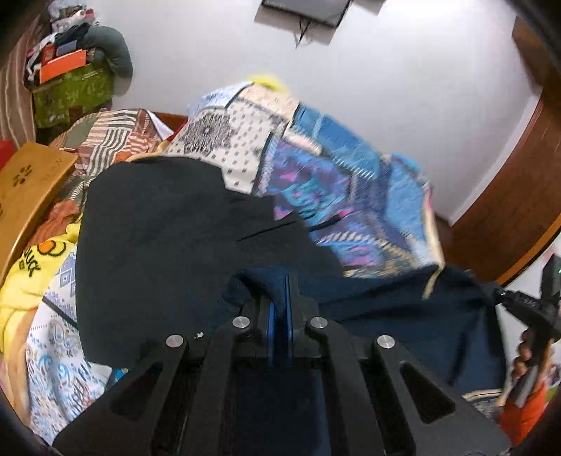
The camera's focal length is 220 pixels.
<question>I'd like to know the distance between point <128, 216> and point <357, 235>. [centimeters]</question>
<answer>27.7 cm.</answer>
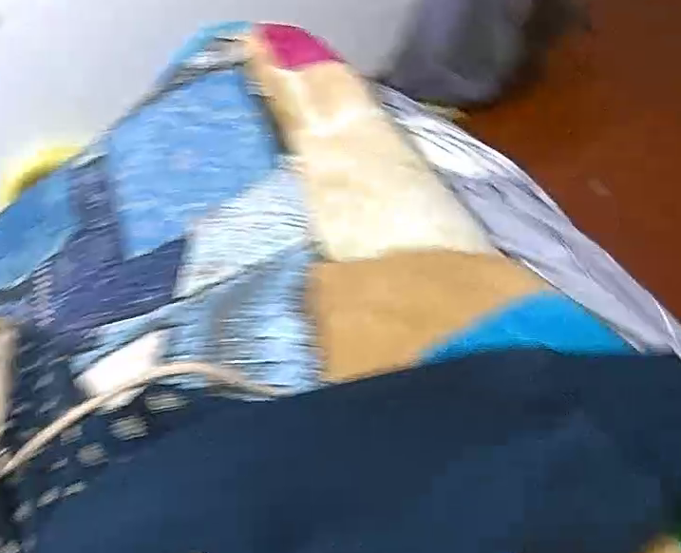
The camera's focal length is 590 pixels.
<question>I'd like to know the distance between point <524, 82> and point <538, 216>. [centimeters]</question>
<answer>94.2 cm.</answer>
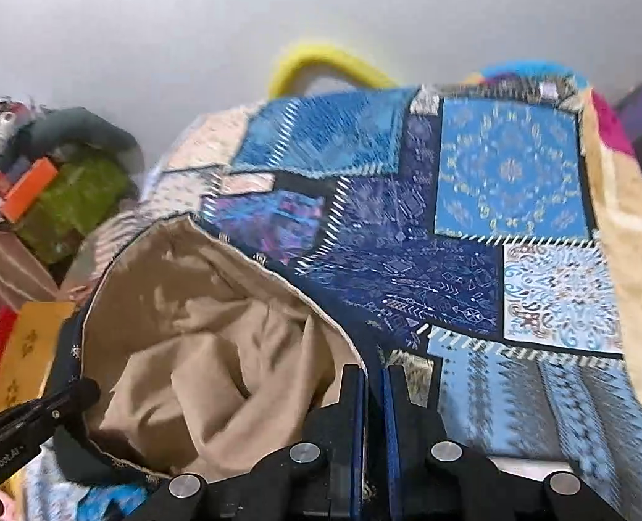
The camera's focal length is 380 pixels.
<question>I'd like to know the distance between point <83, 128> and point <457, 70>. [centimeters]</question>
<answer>142.2 cm.</answer>
